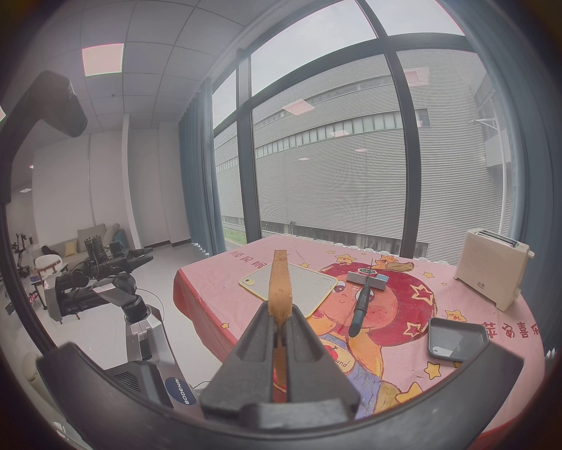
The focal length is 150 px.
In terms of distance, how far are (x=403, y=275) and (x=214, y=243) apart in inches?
84.91

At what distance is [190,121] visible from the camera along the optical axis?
211.6 cm

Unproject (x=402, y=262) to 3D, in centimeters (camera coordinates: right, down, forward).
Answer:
(47.4, 14.3, 48.8)

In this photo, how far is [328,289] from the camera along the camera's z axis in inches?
15.76

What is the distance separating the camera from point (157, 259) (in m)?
2.432

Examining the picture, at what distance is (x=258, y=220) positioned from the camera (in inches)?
69.63

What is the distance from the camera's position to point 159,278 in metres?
1.813

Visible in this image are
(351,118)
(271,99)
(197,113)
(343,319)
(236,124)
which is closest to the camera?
(343,319)

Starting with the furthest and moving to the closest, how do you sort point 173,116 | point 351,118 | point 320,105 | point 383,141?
point 173,116 > point 320,105 > point 351,118 > point 383,141

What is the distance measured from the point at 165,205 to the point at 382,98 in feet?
12.825

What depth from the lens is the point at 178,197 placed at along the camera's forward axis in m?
3.069

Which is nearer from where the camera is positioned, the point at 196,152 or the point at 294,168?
the point at 294,168

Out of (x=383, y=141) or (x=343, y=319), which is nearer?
(x=343, y=319)

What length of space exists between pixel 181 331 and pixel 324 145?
193.8 cm

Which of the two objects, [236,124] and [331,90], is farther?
[236,124]

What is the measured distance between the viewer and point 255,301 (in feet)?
1.234

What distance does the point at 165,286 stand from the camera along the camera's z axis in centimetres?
163.7

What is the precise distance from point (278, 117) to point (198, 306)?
5.124 ft

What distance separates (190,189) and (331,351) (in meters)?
2.958

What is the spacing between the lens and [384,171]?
82.4cm

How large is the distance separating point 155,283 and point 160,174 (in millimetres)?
2343

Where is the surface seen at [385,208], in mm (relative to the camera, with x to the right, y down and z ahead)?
(682, -108, 877)

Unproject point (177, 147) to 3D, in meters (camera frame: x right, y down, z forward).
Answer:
(-2.340, -1.771, 2.849)
